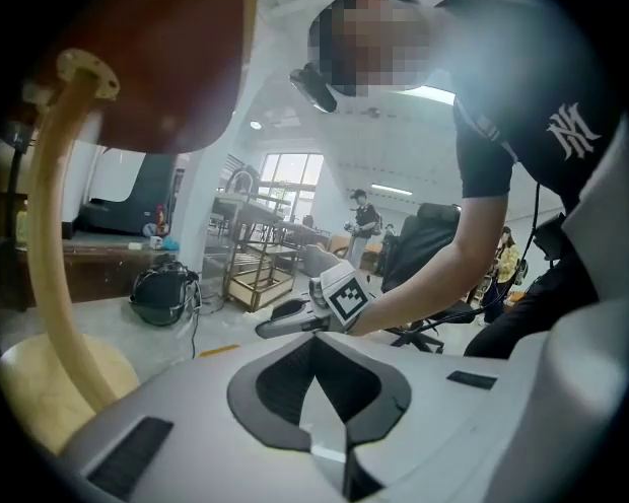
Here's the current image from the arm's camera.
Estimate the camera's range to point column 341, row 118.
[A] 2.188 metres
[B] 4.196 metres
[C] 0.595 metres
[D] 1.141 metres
A
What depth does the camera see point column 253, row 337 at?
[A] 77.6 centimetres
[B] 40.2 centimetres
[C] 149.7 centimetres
A
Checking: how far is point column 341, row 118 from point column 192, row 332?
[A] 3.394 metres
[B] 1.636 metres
A
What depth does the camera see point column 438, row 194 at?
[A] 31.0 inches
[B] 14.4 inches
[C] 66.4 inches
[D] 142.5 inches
D
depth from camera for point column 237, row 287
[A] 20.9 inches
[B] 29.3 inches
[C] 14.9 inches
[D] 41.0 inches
D
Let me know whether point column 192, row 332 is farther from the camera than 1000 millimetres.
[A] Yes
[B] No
B
